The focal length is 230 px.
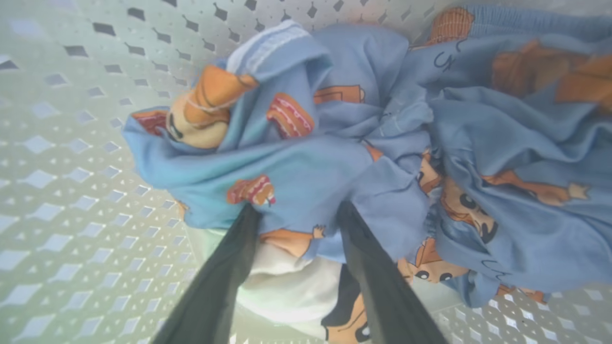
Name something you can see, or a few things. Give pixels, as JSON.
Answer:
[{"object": "blue clothes", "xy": [335, 158]}, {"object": "basket", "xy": [71, 190]}]

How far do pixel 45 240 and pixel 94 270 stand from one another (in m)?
0.028

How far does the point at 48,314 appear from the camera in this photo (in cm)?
8.6

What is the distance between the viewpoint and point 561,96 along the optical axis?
84mm

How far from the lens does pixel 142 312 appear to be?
12.6 cm

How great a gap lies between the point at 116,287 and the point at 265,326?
114mm

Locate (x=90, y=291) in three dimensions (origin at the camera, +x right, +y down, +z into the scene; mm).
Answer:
(-99, 50, 104)

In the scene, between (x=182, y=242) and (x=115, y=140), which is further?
(x=182, y=242)

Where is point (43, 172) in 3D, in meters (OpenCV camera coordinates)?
(-0.098, -0.004, 0.083)

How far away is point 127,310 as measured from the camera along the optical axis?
0.119m

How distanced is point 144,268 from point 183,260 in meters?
0.030

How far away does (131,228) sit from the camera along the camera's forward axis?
128mm

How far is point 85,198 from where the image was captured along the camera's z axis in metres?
0.103

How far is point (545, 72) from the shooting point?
9.2 cm

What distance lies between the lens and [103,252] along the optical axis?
0.370 ft

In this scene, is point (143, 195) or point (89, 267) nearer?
point (89, 267)

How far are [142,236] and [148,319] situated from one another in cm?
4.7
